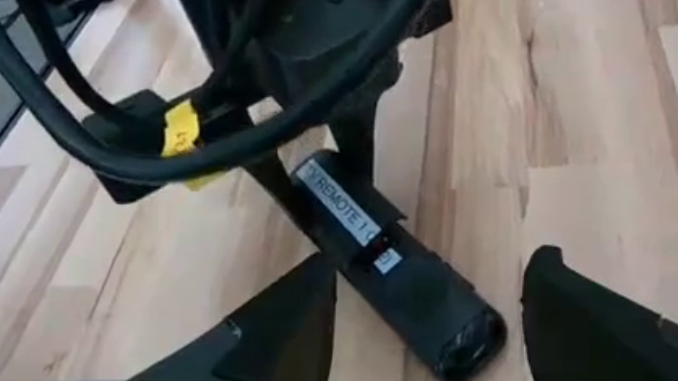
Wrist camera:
Prompt: The spot at pixel (430, 80) and the spot at pixel (592, 268): which is further from the camera?
Response: spot at pixel (430, 80)

Prompt: How far off is the remote located at (406, 274) from whoever took this picture, in cm? Number only.
Response: 25.8

Prompt: Any idea how far the spot at pixel (236, 261) is from the remote located at (406, 274), in cm? Number only.
Response: 11.8

